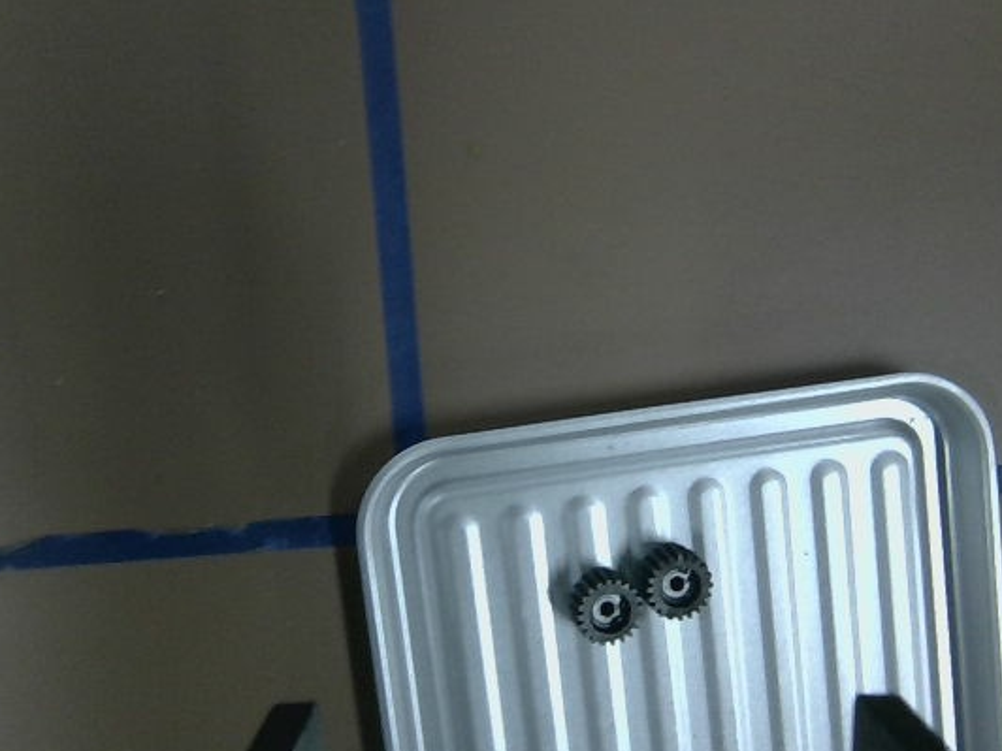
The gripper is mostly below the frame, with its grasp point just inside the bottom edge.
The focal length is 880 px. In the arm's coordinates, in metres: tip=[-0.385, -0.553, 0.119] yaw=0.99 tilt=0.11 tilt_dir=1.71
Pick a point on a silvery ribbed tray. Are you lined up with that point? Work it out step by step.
Silvery ribbed tray: at (812, 704)
Going straight down, the gripper lands at: (524, 571)
Offset right in the picture: about 0.096 m
Offset up in the picture: about -0.050 m
Picture right, in the arm's axes = (cos(yaw), sin(yaw)) = (cos(0.99), sin(0.99)) = (0.549, 0.836)
Picture up, in the arm's axes = (-sin(yaw), cos(yaw)) = (-0.836, 0.549)
Move = offset right * picture right + offset up * picture up = 0.096 * (0.549, 0.836) + (-0.050) * (-0.836, 0.549) = (0.095, 0.053) m
Goal = tip + move = (-0.385, -0.553) + (0.095, 0.053) = (-0.290, -0.500) m
Distance to move = sqrt(0.095^2 + 0.053^2) = 0.109 m
Lined up (within 0.02 m)? 0.109 >= 0.02, so no
